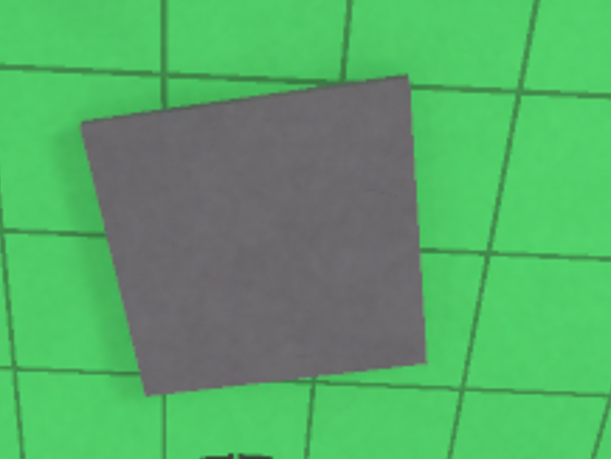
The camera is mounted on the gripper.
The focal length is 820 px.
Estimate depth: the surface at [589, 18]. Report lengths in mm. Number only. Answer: 239
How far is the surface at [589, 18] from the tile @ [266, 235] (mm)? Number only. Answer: 111
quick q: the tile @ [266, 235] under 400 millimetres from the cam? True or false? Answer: True
